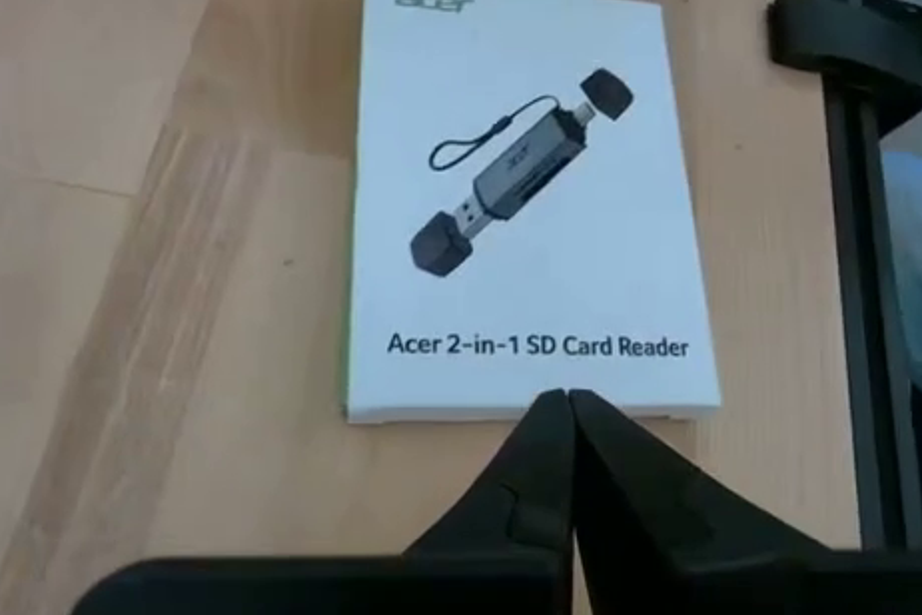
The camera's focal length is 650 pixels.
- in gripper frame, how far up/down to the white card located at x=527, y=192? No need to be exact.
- 1 inch up
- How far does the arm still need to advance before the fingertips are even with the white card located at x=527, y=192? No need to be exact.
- 2 inches
